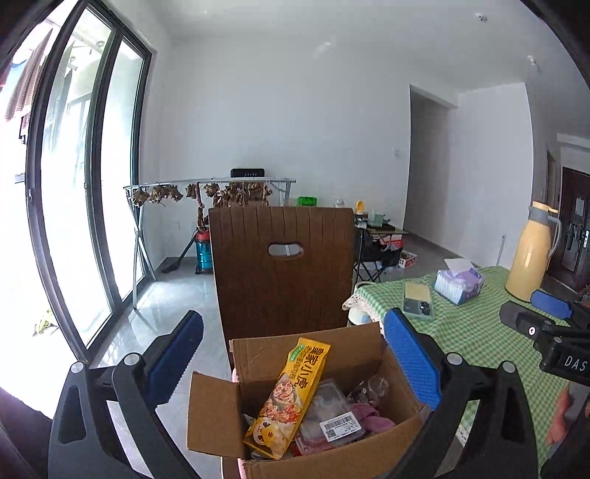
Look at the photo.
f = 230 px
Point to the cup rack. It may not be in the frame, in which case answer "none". none
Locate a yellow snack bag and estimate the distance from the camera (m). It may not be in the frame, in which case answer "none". [290, 394], 0.31 metres
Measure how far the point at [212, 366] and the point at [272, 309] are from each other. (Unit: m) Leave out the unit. 0.81
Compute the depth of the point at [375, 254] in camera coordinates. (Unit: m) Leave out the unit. 1.64
